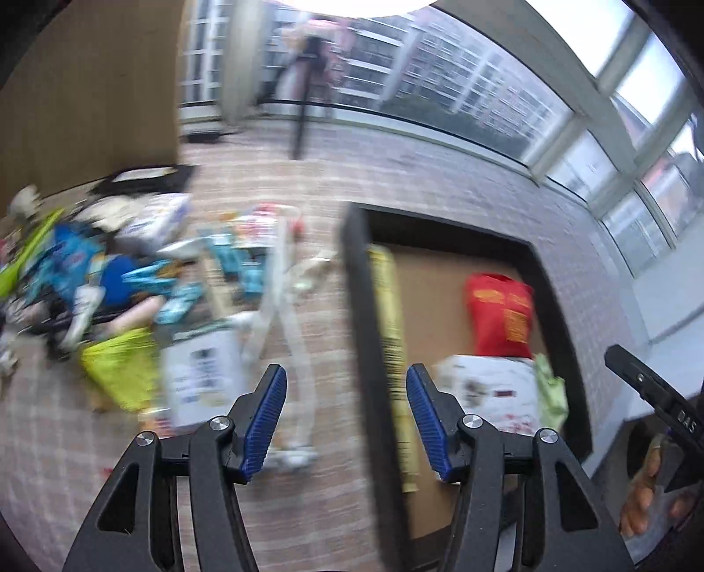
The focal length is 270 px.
closer one? the point at (x=550, y=444) / the point at (x=152, y=124)

the point at (x=550, y=444)

How do the point at (x=417, y=226) and the point at (x=506, y=248) compare, which is closer to the camera?

the point at (x=417, y=226)

If I'm looking through this camera, how far away is the point at (x=480, y=441)?

63 mm

How far are the point at (x=152, y=124) and the point at (x=321, y=262) from each other?

302 mm

I'd like the distance from the camera to the point at (x=348, y=236).

266 mm

